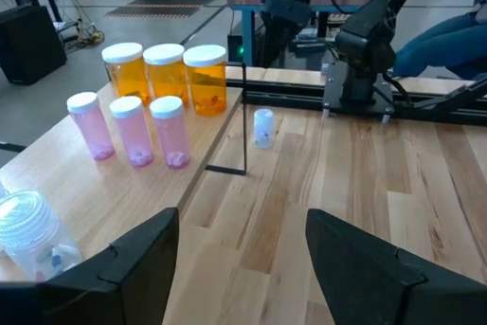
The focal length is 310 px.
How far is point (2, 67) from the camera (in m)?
2.91
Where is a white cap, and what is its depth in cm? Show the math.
Pixel: (205, 55)
Endpoints: (184, 55), (225, 55)
Size in the image = 225 - 184 = 41 px
True size: about 4.3 cm
Distance = focal length * true size / size in the image = 310 * 4.3 / 41 = 32.5 cm
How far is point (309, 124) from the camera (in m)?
0.58
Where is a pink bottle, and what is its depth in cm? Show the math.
Pixel: (82, 102)
Endpoints: (79, 94), (101, 160)
Size in the image = sqrt((101 - 79)^2 + (160 - 94)^2) = 70 px
True size: about 6.4 cm
Distance = focal length * true size / size in the image = 310 * 6.4 / 70 = 28.3 cm
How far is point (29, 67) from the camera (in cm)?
290.4
